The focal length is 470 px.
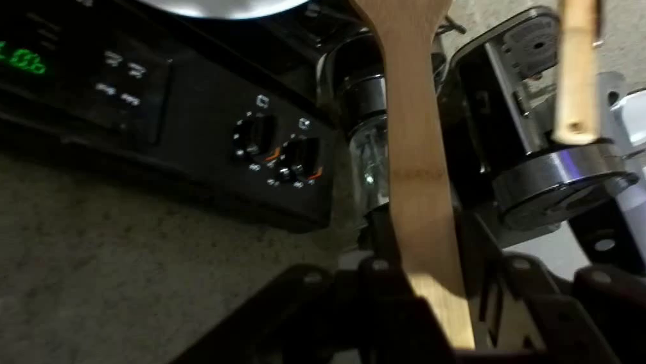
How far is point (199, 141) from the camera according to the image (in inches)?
19.38

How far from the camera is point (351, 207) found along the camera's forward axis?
0.82 metres

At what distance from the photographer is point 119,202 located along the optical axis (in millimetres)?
516

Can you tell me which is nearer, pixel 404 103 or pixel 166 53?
pixel 404 103

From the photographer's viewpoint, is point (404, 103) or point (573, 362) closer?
point (573, 362)

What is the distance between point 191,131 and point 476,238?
15.47 inches

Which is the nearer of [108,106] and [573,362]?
[573,362]

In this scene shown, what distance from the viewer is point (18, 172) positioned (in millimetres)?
447

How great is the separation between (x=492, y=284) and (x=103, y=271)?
46.1cm

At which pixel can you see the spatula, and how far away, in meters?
[412,107], 0.185 meters

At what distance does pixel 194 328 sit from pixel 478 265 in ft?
1.61

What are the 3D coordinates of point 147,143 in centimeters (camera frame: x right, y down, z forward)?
(-16.4, -3.6, 44.7)

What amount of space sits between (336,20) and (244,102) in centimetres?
21.9

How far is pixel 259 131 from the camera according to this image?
528 mm

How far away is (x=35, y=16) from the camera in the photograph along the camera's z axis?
389 millimetres

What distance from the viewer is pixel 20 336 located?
0.43m

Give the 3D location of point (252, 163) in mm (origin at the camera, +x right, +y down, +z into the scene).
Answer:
(-80, -21, 538)

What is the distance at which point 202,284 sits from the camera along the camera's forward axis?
1.899 feet
